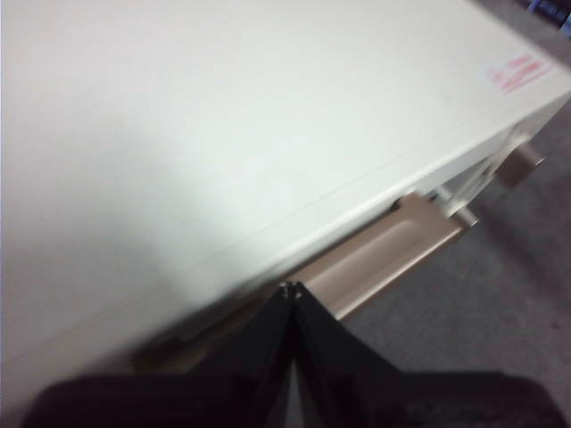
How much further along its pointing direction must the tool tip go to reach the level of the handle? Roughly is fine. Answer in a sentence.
In the pointing direction, the distance still to close between the jaws and the handle is 4 cm.
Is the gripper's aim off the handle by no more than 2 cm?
no
